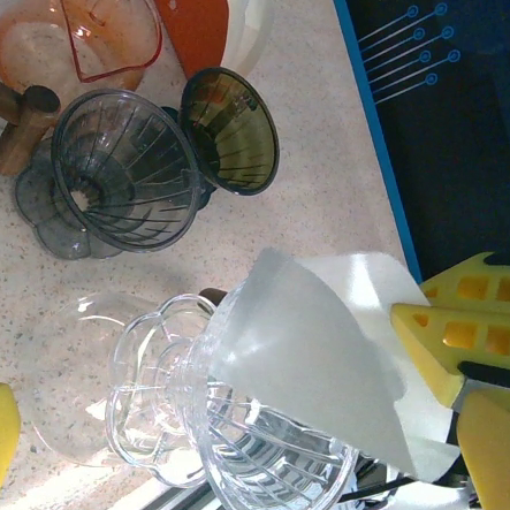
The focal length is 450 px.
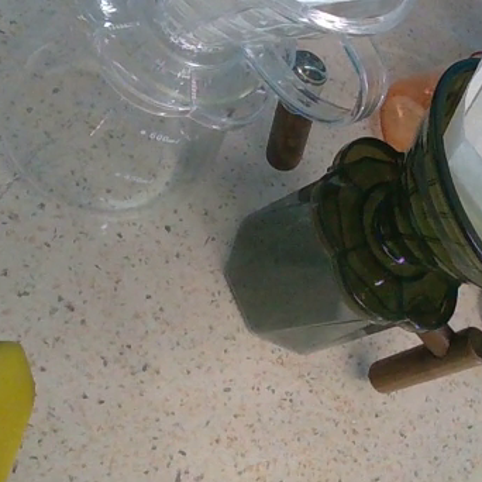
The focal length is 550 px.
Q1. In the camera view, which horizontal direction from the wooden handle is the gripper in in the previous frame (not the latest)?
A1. right

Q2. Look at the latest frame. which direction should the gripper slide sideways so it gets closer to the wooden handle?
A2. right

